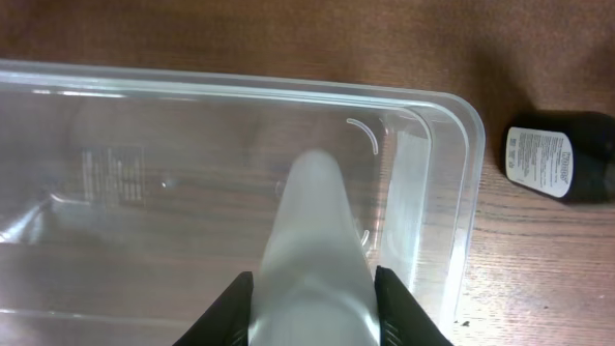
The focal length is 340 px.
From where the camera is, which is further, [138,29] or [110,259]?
[110,259]

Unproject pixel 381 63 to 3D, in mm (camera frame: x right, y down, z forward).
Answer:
(48, -72, 219)

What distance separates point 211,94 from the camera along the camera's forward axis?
22.0 cm

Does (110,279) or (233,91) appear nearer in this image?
(233,91)

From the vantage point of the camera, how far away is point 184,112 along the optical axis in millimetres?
222

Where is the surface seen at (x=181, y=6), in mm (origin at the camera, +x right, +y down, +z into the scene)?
(-80, -105, 208)

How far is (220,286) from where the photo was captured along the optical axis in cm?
25.1

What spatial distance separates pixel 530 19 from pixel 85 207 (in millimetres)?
327

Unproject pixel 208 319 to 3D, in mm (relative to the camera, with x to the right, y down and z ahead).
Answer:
(-20, 29, 67)

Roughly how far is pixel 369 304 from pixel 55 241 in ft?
0.842

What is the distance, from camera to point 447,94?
22.5 centimetres

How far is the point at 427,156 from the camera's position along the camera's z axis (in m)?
0.233

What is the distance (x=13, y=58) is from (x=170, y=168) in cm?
12.2

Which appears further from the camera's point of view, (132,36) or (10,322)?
(10,322)

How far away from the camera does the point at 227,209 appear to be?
9.37 inches

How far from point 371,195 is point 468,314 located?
0.126 metres

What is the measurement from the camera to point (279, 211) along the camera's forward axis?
0.226m

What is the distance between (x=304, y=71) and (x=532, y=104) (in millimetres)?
156

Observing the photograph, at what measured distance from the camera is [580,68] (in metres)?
0.224

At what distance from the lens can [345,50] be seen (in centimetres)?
21.7

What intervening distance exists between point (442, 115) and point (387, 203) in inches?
2.78
